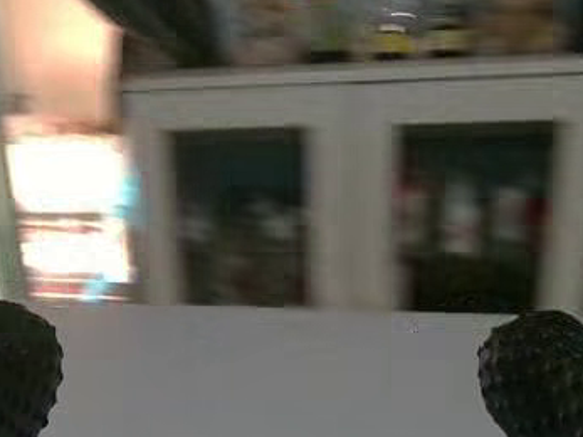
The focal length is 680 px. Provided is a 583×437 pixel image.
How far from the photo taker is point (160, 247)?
1052mm

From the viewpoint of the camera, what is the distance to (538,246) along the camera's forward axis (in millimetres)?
1000

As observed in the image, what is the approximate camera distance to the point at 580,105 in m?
0.930

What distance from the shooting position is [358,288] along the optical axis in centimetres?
103.9

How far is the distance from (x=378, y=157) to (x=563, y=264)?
30.5 centimetres

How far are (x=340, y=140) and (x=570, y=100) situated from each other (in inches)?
11.96

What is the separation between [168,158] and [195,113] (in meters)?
0.083

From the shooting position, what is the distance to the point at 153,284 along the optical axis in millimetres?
1072

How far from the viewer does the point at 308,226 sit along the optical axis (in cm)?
102.1

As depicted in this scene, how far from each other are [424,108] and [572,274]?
32.0cm

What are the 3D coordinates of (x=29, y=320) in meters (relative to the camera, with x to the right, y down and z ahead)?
(-0.038, 0.014, 0.092)

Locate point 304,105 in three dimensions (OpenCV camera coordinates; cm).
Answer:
(1.6, -15.8, 96.4)

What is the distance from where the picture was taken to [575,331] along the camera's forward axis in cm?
9.3

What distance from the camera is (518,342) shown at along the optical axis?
9.8cm

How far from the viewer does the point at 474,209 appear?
1003 mm

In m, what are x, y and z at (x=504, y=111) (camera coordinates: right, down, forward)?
(0.284, -0.142, 0.947)
